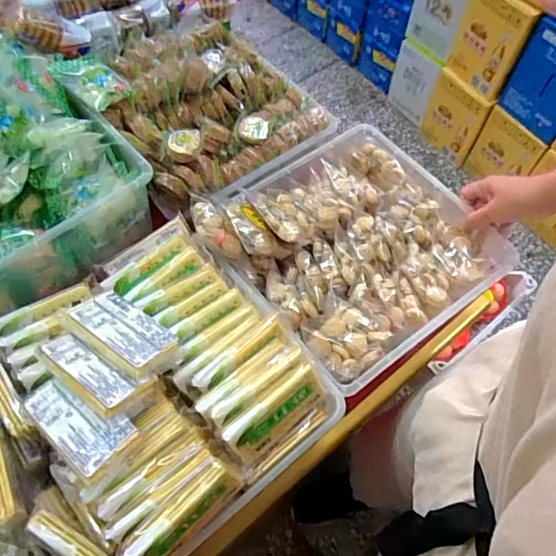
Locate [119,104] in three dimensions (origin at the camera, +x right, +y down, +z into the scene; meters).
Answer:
(-0.200, -0.220, 0.593)

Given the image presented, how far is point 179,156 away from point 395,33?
5.446 feet

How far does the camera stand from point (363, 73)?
6.991 ft

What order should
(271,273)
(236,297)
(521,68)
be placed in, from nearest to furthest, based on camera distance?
(236,297) < (271,273) < (521,68)

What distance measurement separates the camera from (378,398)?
1.960 ft

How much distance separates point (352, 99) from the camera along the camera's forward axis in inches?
81.27

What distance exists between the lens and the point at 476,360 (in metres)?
0.415

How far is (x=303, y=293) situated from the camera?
56.6cm

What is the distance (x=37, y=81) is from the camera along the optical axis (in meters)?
0.567

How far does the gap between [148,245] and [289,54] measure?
208.0 centimetres

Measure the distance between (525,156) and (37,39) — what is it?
144.0 centimetres

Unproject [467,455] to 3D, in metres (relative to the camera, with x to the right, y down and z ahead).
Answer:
(0.146, 0.137, 0.357)

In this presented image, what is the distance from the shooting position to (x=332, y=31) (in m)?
2.188

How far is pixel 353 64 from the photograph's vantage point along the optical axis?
7.053 feet

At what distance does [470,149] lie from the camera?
173.8 cm

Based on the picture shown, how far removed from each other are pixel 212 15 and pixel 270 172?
1.130ft

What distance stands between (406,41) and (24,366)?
70.20 inches

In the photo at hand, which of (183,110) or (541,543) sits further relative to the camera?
(183,110)

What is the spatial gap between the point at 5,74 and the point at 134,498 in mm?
487

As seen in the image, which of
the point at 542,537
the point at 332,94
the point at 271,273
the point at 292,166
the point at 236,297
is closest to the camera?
the point at 542,537

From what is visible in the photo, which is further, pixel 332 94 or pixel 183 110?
pixel 332 94

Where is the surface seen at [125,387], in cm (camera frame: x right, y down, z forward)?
(-13.5, 9.7, 41.6)

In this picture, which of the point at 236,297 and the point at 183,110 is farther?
the point at 183,110
